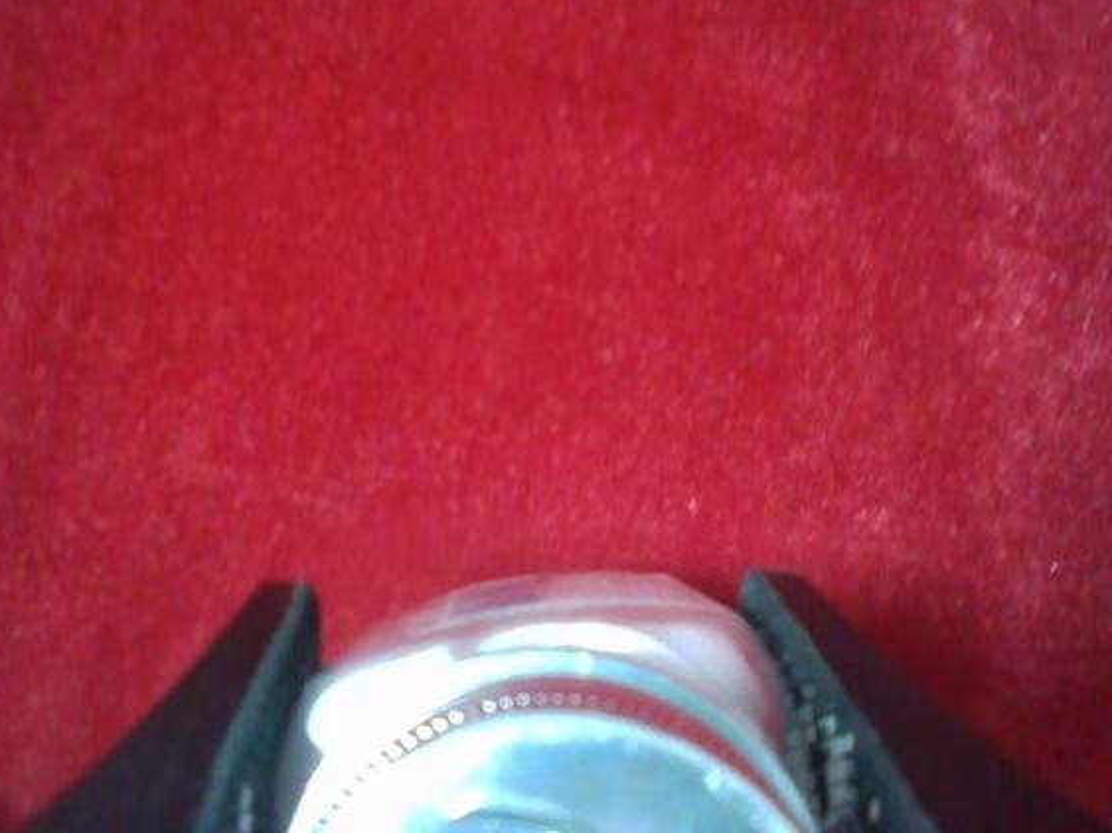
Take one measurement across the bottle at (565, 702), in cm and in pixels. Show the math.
Real span ≈ 3.7 cm
Opposite edges: (301, 702), (781, 702)
Span in pixels = 781 − 301 = 480 px
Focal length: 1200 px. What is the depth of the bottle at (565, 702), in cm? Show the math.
Distance = focal length × real span / span in pixels = 1200 × 3.7 / 480 = 9.2 cm
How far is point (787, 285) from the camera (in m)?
0.163
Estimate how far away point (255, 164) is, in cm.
16.0
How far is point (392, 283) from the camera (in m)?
0.162
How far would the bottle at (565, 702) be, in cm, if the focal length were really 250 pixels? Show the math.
Distance = focal length × real span / span in pixels = 250 × 3.7 / 480 = 1.9 cm
